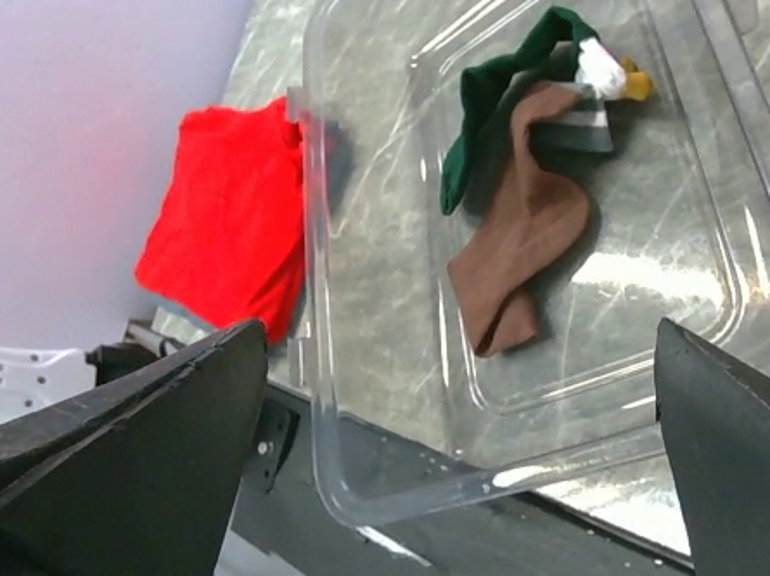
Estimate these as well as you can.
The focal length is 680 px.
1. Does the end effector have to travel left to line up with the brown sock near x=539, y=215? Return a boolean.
False
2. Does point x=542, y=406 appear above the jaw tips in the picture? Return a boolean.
False
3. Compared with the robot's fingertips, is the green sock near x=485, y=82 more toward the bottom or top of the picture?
Top
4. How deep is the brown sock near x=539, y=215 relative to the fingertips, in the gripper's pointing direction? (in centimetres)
About 22.7 cm
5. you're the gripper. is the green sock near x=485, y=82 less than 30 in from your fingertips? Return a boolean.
True
